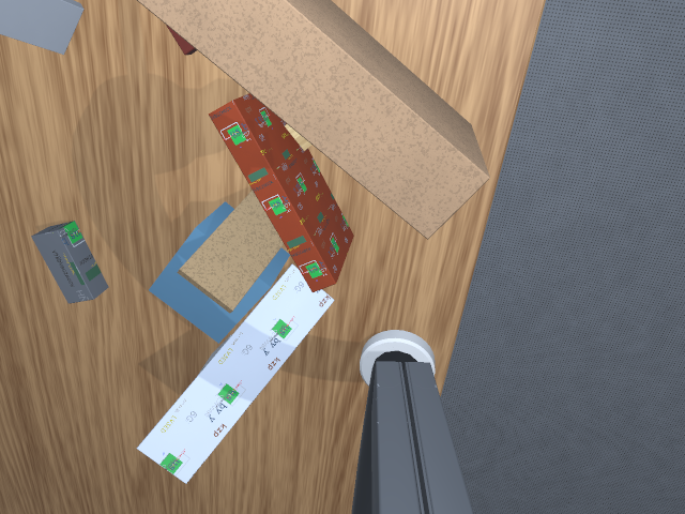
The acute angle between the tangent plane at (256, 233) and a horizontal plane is 65°.
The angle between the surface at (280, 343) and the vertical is 53°.
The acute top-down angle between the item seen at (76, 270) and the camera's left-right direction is 75°.
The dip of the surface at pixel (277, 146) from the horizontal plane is 90°.
